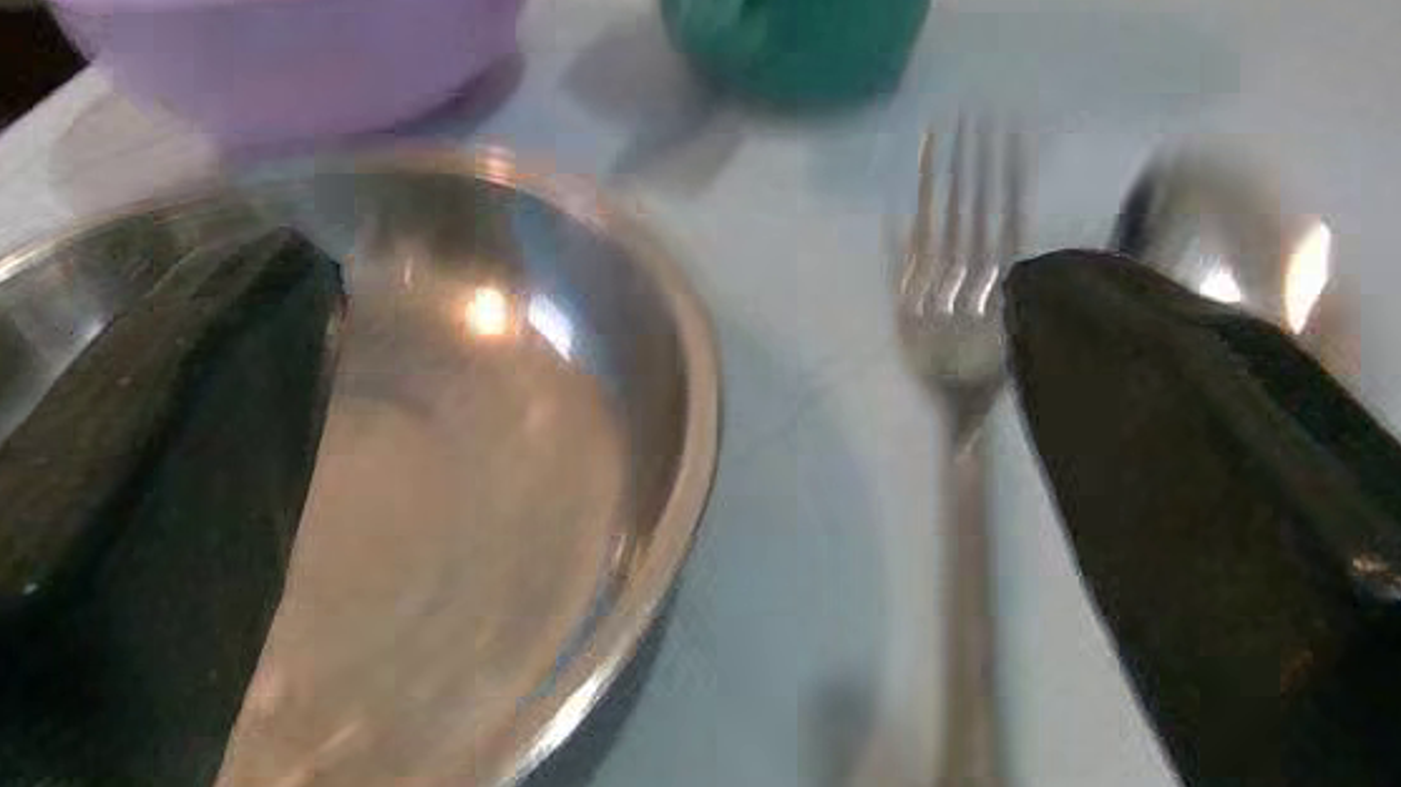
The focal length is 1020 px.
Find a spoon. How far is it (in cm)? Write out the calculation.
Position in the image: (1203, 217)
Edge pixels: (1138, 181), (1343, 298)
Size in the image = √((1343 - 1138)² + (298 - 181)²) = 236 px
Physical size ≈ 4.8 cm
Distance from the camera = focal length · physical size / size in the image = 1020 · 4.8 / 236 = 20.7 cm
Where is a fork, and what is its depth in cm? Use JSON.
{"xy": [964, 242], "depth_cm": 22.2}
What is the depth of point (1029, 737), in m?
0.137
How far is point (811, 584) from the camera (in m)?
0.158
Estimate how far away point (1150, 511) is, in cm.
7.5
